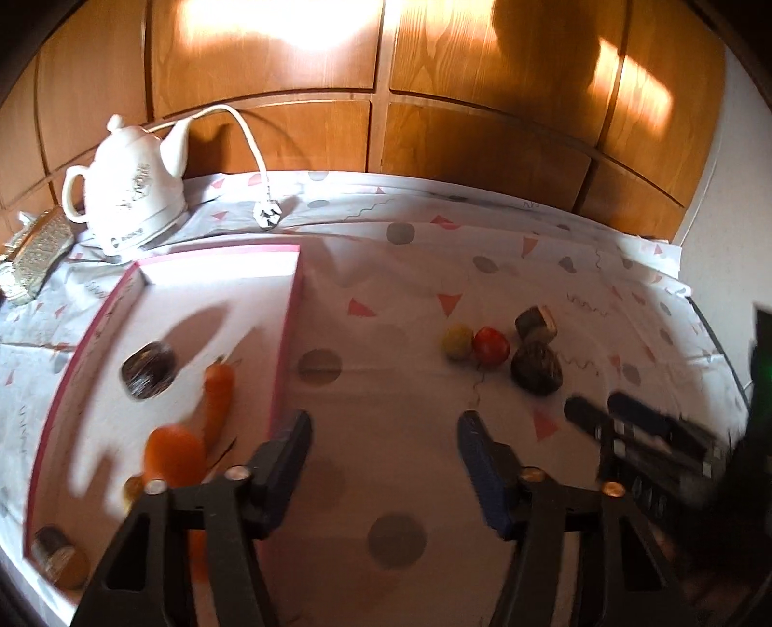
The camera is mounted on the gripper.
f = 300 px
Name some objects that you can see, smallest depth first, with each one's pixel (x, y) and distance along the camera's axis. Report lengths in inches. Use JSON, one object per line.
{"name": "orange fruit", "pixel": [173, 455], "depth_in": 4.2}
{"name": "dark round chocolate", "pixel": [148, 372], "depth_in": 5.6}
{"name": "orange carrot", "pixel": [219, 377], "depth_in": 6.2}
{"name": "dark round chocolate", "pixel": [535, 368], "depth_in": 7.7}
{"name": "red tomato", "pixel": [491, 348], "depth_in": 8.1}
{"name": "yellow green fruit", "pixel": [457, 340], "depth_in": 8.1}
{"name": "brown cylindrical candy", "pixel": [537, 323], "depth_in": 8.7}

